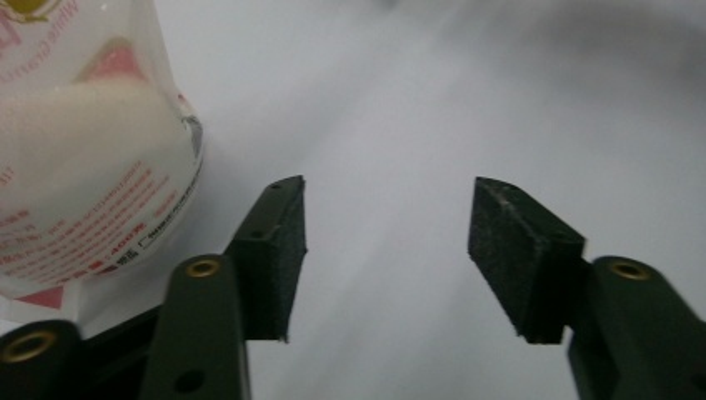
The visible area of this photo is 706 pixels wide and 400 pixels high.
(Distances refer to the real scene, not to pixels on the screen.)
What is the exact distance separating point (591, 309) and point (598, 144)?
0.721 ft

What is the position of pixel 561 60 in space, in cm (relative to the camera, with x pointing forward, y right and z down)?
(27.0, 15.7, -10.5)

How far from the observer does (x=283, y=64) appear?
241 mm

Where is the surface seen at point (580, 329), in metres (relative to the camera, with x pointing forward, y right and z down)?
(0.071, 0.045, 0.025)

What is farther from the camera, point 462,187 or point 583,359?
point 462,187

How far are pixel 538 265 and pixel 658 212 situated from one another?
21.6 centimetres

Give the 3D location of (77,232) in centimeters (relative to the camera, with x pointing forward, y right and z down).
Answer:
(11.6, -8.9, 1.0)

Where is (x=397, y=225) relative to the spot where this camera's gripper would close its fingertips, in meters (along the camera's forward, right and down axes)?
(0.089, 0.014, 0.012)

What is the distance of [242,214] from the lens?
0.636ft

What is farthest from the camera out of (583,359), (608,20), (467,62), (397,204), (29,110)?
(608,20)

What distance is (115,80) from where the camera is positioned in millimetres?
134

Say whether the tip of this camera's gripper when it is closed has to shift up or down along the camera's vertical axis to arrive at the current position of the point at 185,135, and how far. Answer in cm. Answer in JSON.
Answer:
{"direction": "up", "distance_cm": 2.8}

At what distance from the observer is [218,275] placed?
0.226 ft

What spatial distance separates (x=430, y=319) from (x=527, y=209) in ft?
0.374

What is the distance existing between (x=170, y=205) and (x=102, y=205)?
0.039 m

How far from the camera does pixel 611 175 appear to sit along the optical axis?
231 millimetres

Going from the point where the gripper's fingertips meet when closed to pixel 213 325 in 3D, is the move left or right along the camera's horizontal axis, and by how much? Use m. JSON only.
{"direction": "left", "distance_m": 0.032}

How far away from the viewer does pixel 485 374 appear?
0.568 feet

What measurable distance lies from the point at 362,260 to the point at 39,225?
0.131 m

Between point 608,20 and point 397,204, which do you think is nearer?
point 397,204

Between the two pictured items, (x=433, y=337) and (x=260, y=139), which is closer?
(x=433, y=337)

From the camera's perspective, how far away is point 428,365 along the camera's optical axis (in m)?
0.172

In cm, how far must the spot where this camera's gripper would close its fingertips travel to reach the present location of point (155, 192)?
9.2

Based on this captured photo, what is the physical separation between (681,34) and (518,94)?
0.172 m

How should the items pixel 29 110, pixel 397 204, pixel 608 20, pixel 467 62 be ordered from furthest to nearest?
pixel 608 20, pixel 467 62, pixel 397 204, pixel 29 110

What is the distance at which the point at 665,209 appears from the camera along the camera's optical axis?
8.86 inches

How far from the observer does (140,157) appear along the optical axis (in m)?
0.126
